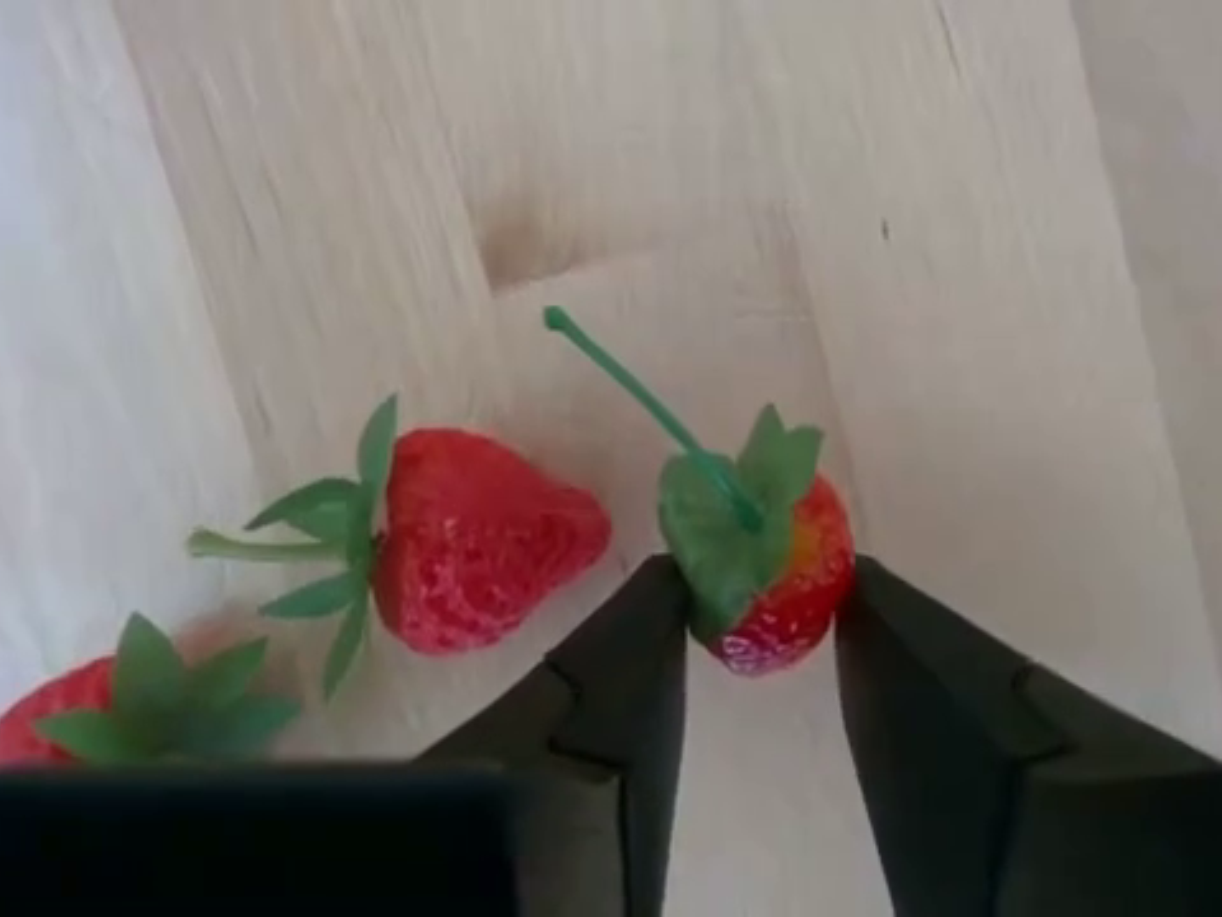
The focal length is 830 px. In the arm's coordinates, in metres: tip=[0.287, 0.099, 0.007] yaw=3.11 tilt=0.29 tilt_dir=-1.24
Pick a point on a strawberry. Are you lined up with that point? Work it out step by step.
Strawberry: at (757, 566)
Where the gripper would land: (767, 595)
Error right in the image ~ -0.001 m
Error up in the image ~ 0.007 m
Image right, in the arm's axes = (cos(yaw), sin(yaw)) = (cos(3.11), sin(3.11)) = (-1.000, 0.032)
Image up, in the arm's axes = (-sin(yaw), cos(yaw)) = (-0.032, -1.000)
Move = error right * image right + error up * image up = -0.001 * (-1.000, 0.032) + 0.007 * (-0.032, -1.000) = (0.001, -0.007) m
Target = tip + move = (0.287, 0.099) + (0.001, -0.007) = (0.288, 0.092) m
Length of the move = sqrt(0.001**2 + (-0.007)**2) = 0.007 m
Lined up (within 0.02 m)? 0.007 < 0.02, so yes
